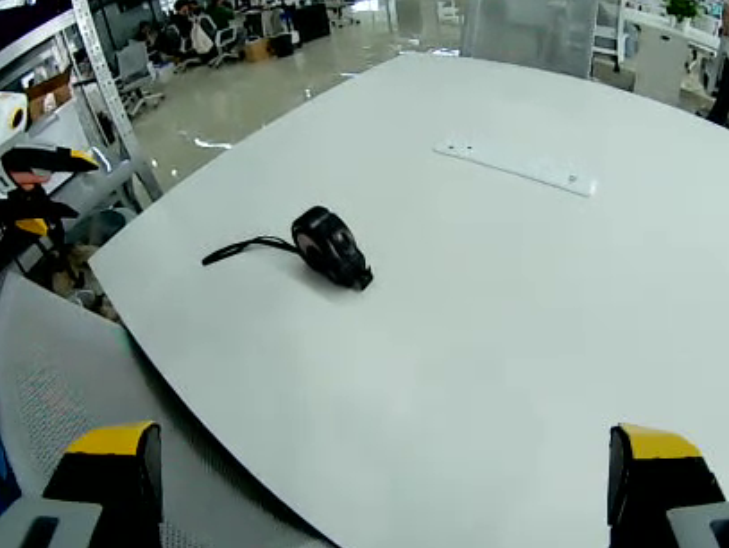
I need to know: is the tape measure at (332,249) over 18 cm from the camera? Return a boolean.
true

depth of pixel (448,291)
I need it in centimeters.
44.5 cm

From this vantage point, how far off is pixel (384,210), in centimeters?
56.5 cm

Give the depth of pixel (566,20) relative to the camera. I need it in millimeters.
835 mm

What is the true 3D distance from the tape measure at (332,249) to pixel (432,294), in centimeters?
12.9 cm

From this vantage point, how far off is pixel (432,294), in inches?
17.5 in

